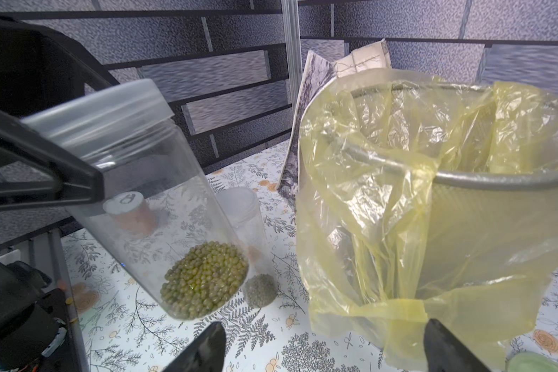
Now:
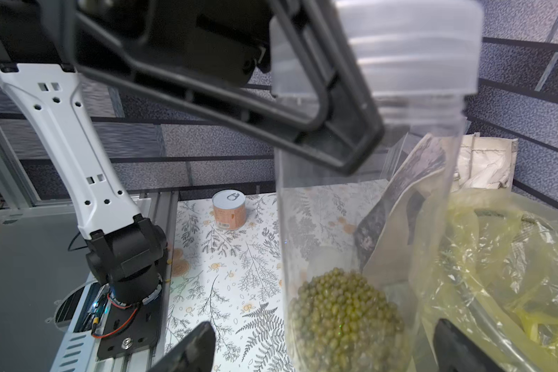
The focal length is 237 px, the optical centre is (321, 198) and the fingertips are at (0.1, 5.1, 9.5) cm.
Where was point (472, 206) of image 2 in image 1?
[349, 91]
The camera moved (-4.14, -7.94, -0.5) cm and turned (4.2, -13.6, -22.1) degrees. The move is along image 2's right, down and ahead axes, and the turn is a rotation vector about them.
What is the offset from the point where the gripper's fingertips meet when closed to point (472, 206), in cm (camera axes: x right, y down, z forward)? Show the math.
In image 1: (349, 91)
Lens distortion: small, but non-square pixels can throw off triangulation
Depth by eye ~ 28.7 cm
Right of the camera = (x - centre x) * depth / focal length = (472 - 321) * 28.7 / 237 = 18.3 cm
Down from the camera = (y - centre y) * depth / focal length = (206 - 198) * 28.7 / 237 = 1.0 cm
Offset = (right, down, depth) - fingertips = (18.3, 1.0, 28.7) - (0.1, 5.1, 9.5) = (18.2, -4.1, 19.2) cm
Between the fingers? no
